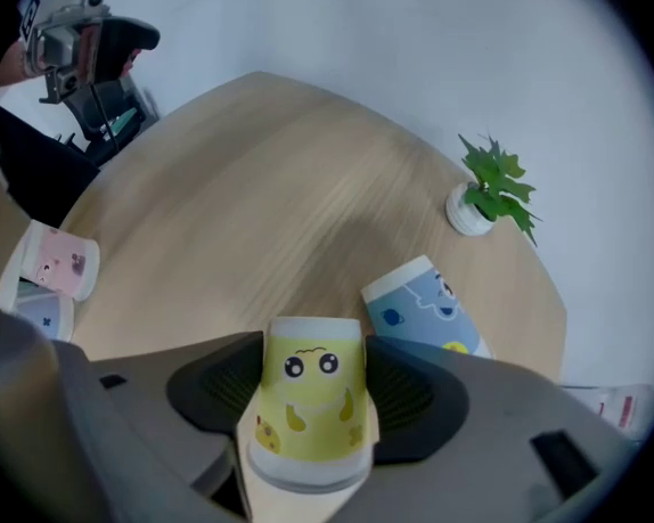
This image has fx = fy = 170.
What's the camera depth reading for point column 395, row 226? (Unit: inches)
Roughly 6.8 inches.
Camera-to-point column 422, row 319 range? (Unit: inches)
Roughly 3.6 inches.
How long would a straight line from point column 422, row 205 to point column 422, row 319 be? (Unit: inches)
Roughly 6.0 inches.
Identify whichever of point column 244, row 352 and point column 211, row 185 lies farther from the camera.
Point column 211, row 185.
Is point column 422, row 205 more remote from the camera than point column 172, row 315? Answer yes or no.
Yes.
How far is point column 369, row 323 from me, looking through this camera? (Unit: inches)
Roughly 5.7 inches.
